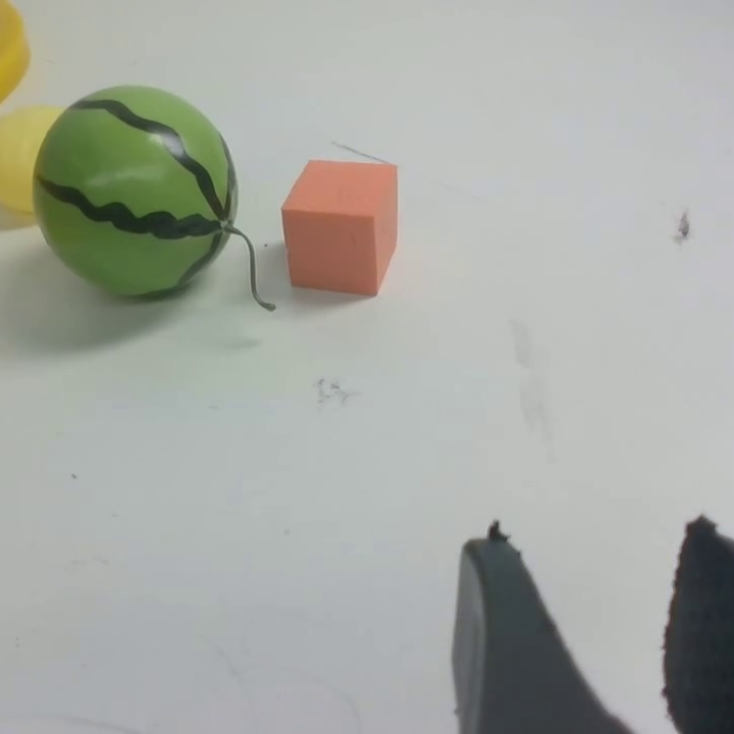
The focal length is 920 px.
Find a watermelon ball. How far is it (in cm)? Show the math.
Location: (135, 176)
Edge pixels: (62, 114), (207, 264)
Size in the image = √((207 - 62)² + (264 - 114)²) = 209 px
Actual size ≈ 7.4 cm
Depth = focal length · actual size / size in the image = 920 · 7.4 / 209 = 32.6 cm
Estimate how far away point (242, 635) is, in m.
0.250
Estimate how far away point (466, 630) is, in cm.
9.3
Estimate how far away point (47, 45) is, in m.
0.571
